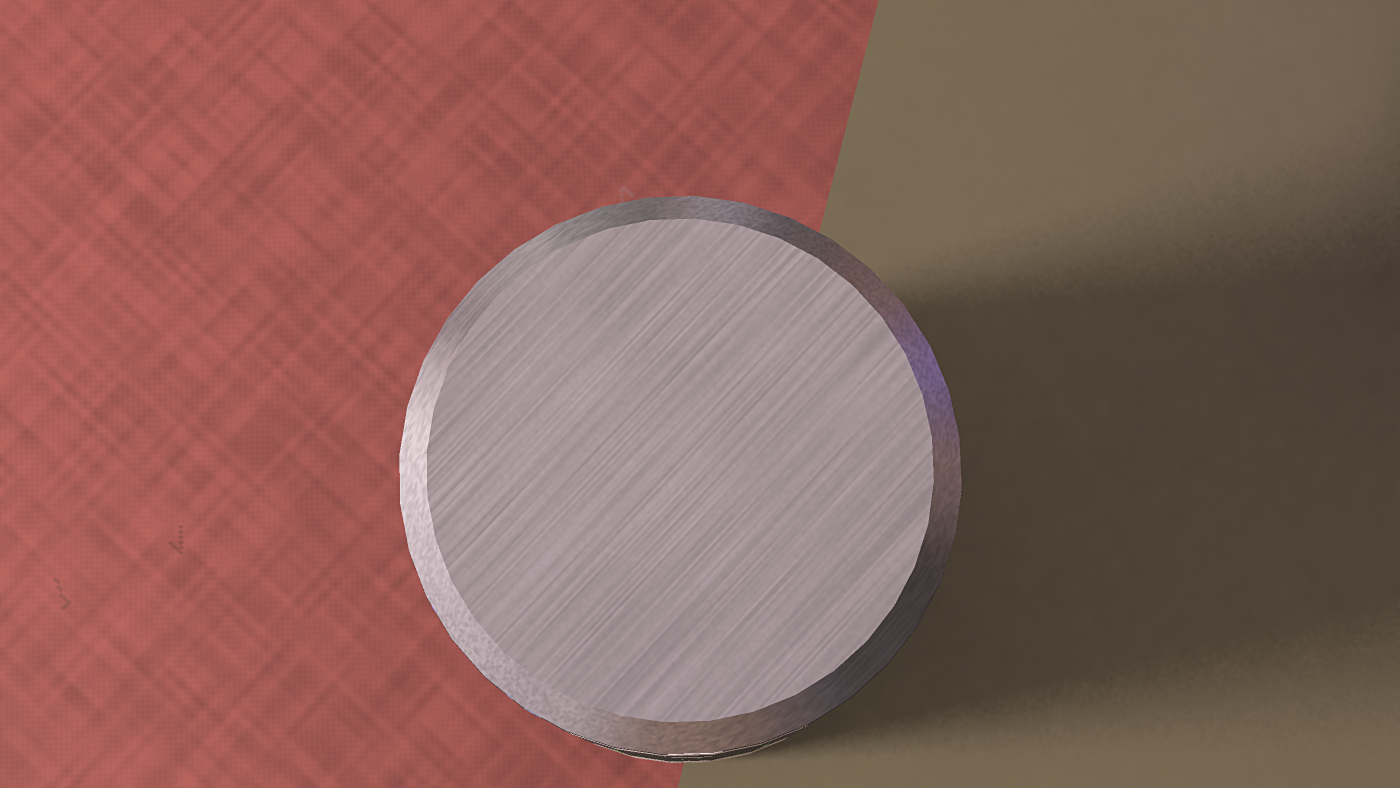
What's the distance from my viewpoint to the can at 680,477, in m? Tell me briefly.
0.330 metres from the camera.
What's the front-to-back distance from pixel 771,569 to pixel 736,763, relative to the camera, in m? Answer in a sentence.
Pixel 736,763 is farther by 0.105 metres.
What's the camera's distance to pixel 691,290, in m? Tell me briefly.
About 0.334 metres from the camera.
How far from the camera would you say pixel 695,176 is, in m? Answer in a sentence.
The depth is 0.450 metres.
